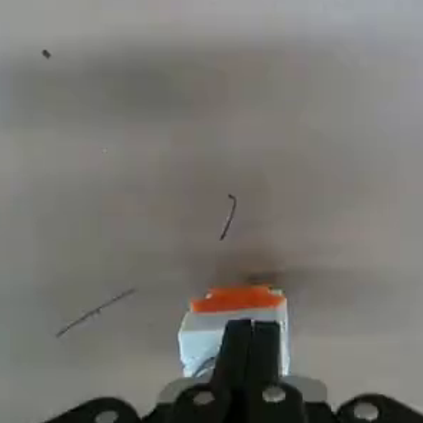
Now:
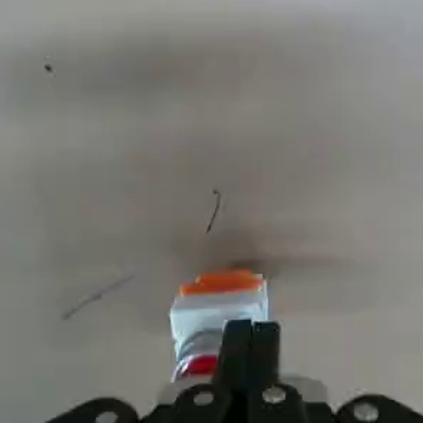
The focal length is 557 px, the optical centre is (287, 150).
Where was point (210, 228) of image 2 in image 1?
[222, 238]
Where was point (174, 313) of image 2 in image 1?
[183, 333]
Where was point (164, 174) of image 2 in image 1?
[173, 177]
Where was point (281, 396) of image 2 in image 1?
on the gripper
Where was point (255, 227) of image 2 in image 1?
[273, 237]
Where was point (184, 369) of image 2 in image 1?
hidden
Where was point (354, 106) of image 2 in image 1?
[386, 105]
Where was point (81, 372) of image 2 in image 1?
[75, 395]
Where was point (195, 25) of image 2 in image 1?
[212, 11]
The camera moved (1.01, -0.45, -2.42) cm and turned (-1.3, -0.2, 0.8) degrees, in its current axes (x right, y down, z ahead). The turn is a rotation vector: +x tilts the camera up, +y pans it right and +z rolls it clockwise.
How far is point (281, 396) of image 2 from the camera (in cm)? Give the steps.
Same point in image 1: it moves with the camera, so can't triangulate
Depth ≈ 10.6 cm
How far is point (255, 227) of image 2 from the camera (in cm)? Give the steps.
Same point in image 1: (273, 237)
Lens distortion: small
Without the rotation = (273, 237) rotated by (1.3, 0.2, -0.8) degrees = (276, 224)
Disparity in x = 276 - 255 = 21 px
Pixels from centre = 276 - 287 = -11 px
Depth = (focal length · move right - pixels from centre · move ahead) / disparity = (557 · 1.01 - (-11) · (-2.42)) / 21 = (562.57 - 26.62) / 21 = 535.95 / 21 = 25.5 cm
